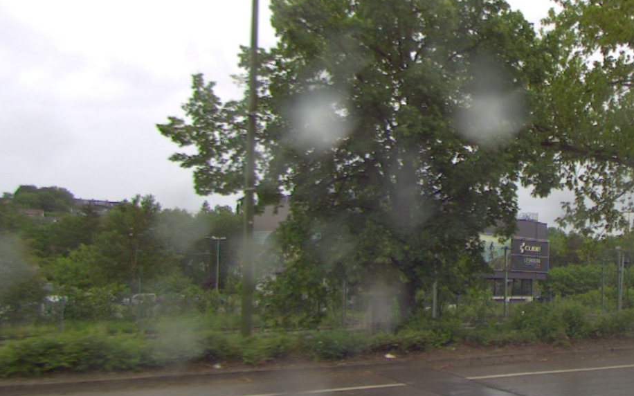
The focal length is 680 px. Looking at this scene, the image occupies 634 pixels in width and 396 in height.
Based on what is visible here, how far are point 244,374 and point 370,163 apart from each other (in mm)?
5354

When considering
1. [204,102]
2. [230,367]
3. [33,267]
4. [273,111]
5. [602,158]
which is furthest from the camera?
[33,267]

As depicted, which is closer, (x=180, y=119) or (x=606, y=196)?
(x=180, y=119)

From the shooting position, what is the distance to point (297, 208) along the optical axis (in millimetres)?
12662

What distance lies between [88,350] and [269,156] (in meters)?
4.93

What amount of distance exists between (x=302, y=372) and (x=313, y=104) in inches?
164

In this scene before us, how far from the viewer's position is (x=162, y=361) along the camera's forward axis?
350 inches

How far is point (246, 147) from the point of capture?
425 inches

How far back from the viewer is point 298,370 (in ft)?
28.7

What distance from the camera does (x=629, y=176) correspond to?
1623 centimetres

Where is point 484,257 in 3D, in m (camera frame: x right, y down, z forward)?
(3.37, 1.15, 13.49)

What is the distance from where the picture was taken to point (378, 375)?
8.30 meters

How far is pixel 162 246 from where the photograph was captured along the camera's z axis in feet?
209

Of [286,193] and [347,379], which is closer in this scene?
[347,379]

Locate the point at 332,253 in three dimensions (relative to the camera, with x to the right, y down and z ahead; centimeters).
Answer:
(26, 85, 1095)

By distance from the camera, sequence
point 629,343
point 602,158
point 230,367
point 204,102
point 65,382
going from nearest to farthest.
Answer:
1. point 65,382
2. point 230,367
3. point 629,343
4. point 204,102
5. point 602,158

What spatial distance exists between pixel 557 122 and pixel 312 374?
9457mm

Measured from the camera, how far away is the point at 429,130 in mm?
10502

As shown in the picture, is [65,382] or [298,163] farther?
[298,163]

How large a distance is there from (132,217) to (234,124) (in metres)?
50.3

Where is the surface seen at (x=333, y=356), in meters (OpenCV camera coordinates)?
(0.25, 2.16, 9.70)

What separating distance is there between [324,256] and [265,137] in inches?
93.7

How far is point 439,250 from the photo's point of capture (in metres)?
12.6
